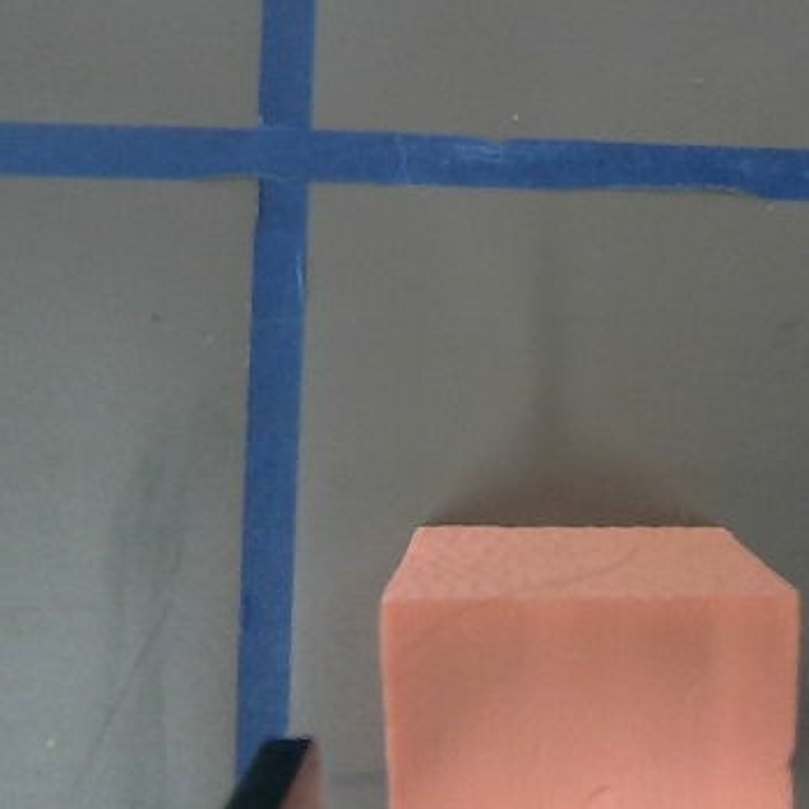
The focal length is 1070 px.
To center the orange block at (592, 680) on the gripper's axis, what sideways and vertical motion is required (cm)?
Left 0.7 cm / up 1.7 cm
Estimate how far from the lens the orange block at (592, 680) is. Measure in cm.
14.7 cm
